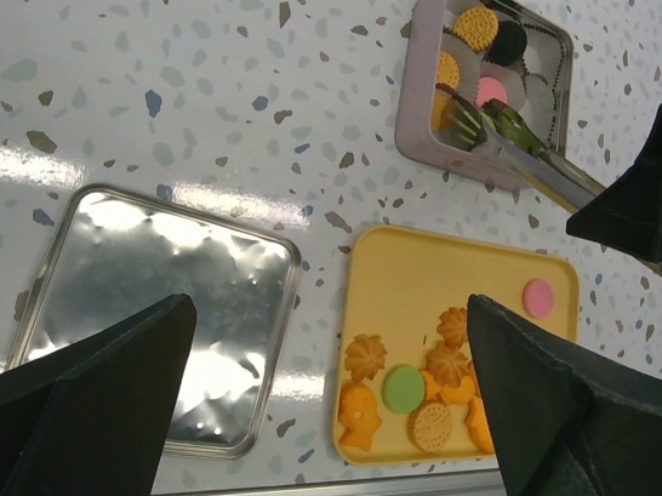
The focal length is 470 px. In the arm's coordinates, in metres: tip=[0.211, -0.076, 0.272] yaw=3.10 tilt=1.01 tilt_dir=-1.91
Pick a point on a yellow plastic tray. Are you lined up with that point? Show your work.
Yellow plastic tray: at (410, 274)
Spot straight below the gripper: (203, 285)
Offset right in the picture ≈ 0.199 m
Offset up in the picture ≈ 0.009 m
Picture right, in the arm's axes = (cos(yaw), sin(yaw)) = (cos(3.10), sin(3.10)) = (-0.999, 0.042)
Picture up, in the arm's axes = (-sin(yaw), cos(yaw)) = (-0.042, -0.999)
Move = offset right × picture right + offset up × picture up = 0.199 × (-0.999, 0.042) + 0.009 × (-0.042, -0.999) = (-0.199, -0.001) m
Goal = tip + move = (0.211, -0.076) + (-0.199, -0.001) = (0.012, -0.077) m
Length of the move = √((-0.199)² + (-0.001)²) = 0.199 m
Lined up (within 0.02 m)? 0.199 ≥ 0.02, so no
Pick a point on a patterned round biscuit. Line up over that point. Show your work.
Patterned round biscuit: at (477, 23)
Spot straight below the gripper: (203, 285)
Offset right in the picture ≈ 0.264 m
Offset up in the picture ≈ 0.272 m
Picture right, in the arm's axes = (cos(yaw), sin(yaw)) = (cos(3.10), sin(3.10)) = (-0.999, 0.042)
Picture up, in the arm's axes = (-sin(yaw), cos(yaw)) = (-0.042, -0.999)
Move = offset right × picture right + offset up × picture up = 0.264 × (-0.999, 0.042) + 0.272 × (-0.042, -0.999) = (-0.275, -0.261) m
Goal = tip + move = (0.211, -0.076) + (-0.275, -0.261) = (-0.064, -0.337) m
Length of the move = √((-0.275)² + (-0.261)²) = 0.379 m
Lined up before moving (within 0.02 m)? 0.379 ≥ 0.02, so no
